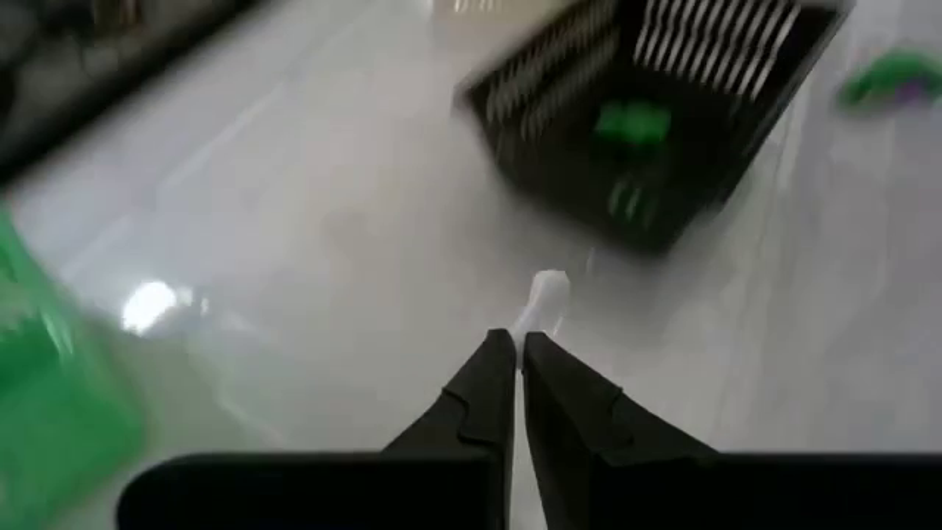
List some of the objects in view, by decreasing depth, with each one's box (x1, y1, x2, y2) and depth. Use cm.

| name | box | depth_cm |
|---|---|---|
| black plastic basket | [459, 0, 851, 252] | 25.3 |
| green object | [839, 50, 942, 107] | 24.3 |
| green object | [596, 103, 671, 146] | 23.9 |
| green object | [0, 215, 143, 530] | 14.5 |

